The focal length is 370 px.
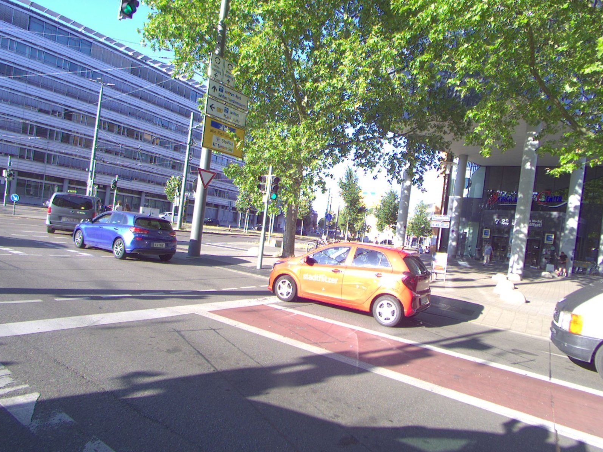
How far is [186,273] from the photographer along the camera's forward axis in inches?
421

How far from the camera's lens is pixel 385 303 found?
700 cm

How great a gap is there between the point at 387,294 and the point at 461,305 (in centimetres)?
391

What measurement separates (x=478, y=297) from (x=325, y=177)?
7638 millimetres

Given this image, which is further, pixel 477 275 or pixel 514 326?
pixel 477 275

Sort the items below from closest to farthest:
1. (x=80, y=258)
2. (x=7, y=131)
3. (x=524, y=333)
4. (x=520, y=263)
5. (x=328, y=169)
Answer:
(x=524, y=333) → (x=80, y=258) → (x=328, y=169) → (x=520, y=263) → (x=7, y=131)

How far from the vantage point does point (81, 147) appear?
57.1 m

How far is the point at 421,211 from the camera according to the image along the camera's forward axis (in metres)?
53.2

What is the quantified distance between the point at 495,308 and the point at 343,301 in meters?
5.01

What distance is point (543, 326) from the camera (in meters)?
8.48

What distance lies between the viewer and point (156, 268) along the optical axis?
11.0 m

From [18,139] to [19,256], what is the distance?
5275 centimetres

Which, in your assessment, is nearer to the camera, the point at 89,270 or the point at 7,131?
the point at 89,270

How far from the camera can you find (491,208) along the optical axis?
1459 inches

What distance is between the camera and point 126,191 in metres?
64.3

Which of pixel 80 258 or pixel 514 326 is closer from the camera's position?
pixel 514 326

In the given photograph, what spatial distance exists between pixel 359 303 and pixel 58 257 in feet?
27.8

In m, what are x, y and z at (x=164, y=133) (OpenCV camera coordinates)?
(-24.26, -15.77, 67.42)

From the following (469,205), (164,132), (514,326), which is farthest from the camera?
(164,132)

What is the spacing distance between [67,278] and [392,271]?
261 inches

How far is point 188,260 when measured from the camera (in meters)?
14.2

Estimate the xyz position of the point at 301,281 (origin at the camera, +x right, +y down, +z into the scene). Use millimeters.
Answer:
(9, 1156, 8087)

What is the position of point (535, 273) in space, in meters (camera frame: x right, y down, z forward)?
(17.43, 3.38, 26.91)
